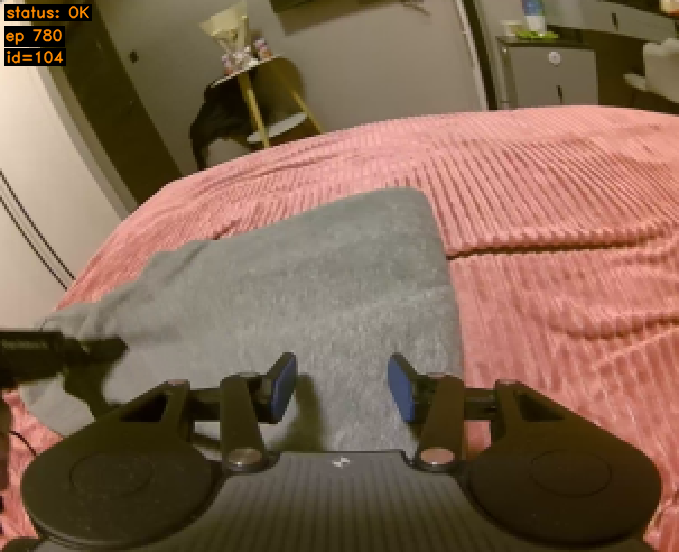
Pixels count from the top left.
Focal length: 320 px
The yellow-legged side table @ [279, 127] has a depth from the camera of 1.8m.
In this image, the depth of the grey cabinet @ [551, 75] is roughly 1.0m.
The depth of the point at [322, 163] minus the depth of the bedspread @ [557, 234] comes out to 0.3m.
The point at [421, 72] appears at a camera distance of 1.6m.
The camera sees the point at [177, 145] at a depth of 2.4m.
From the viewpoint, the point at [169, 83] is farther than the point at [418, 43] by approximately 0.5m.
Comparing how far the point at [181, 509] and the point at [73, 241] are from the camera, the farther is the point at [73, 241].
